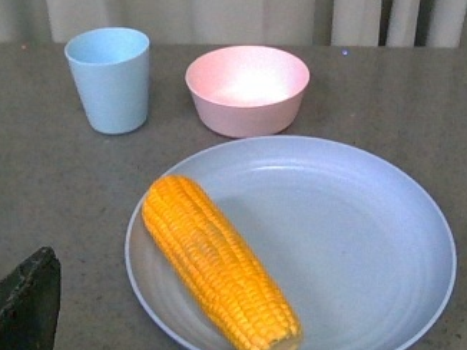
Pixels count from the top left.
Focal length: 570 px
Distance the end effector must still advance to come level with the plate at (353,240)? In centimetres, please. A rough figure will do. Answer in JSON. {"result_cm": 25}
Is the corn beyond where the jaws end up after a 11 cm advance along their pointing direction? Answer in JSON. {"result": true}
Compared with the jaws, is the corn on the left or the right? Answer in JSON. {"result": "left"}
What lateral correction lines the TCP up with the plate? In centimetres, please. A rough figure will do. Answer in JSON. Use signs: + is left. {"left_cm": -7}
